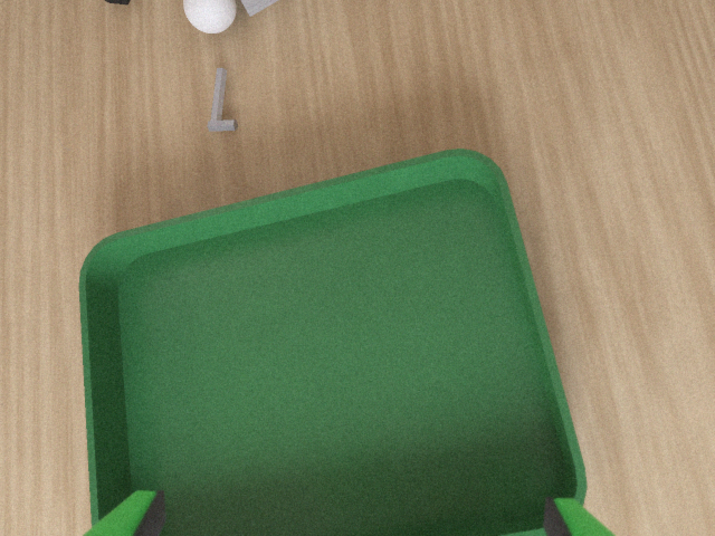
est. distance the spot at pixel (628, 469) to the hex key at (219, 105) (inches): 9.3
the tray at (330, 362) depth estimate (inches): 9.6
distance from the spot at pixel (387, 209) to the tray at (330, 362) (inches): 2.8
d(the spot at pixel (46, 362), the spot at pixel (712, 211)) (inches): 11.6
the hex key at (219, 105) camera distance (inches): 11.1
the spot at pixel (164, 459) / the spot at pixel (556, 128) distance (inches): 8.6
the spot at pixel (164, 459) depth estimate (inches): 9.7
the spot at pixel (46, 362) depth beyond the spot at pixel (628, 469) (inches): 2.2
